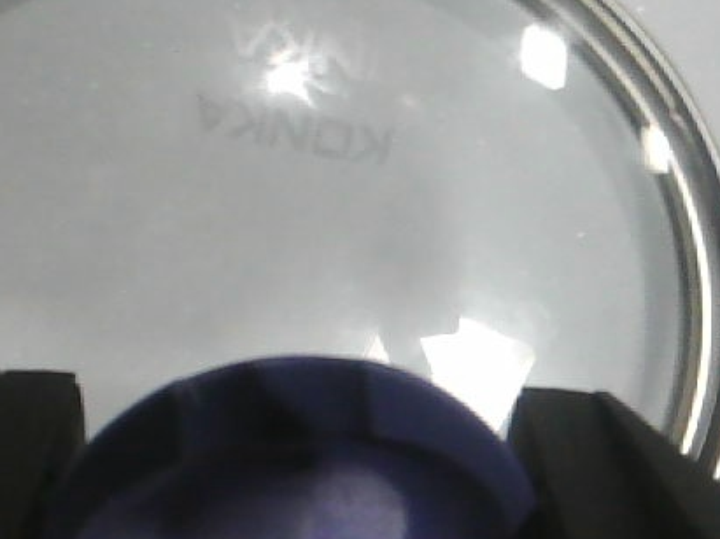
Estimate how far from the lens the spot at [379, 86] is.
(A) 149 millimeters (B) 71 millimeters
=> (A)
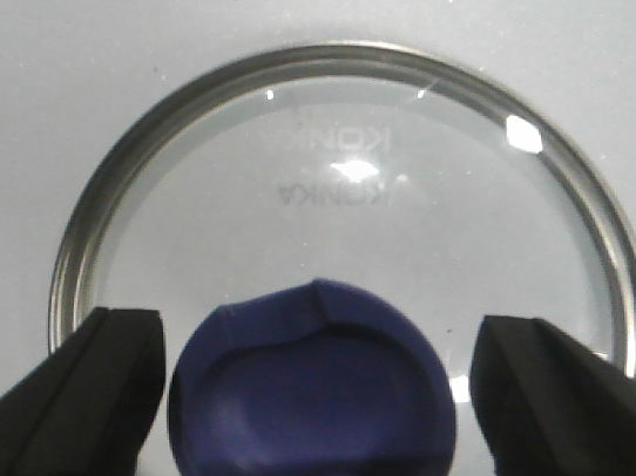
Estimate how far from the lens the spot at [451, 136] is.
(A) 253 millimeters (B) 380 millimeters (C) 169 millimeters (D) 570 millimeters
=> (C)
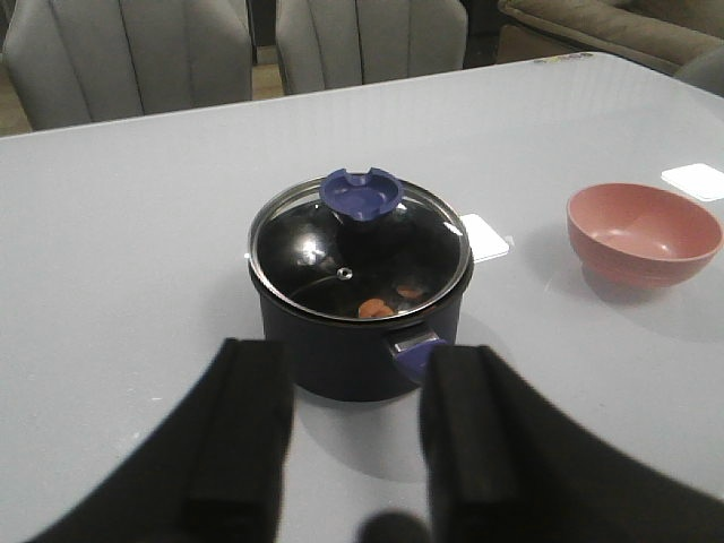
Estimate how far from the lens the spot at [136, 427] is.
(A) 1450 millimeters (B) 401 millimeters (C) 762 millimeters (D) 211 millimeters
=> (B)
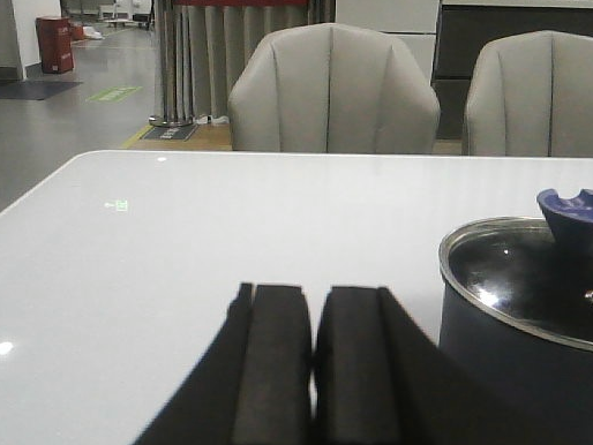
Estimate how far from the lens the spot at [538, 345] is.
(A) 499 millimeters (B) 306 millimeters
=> (B)
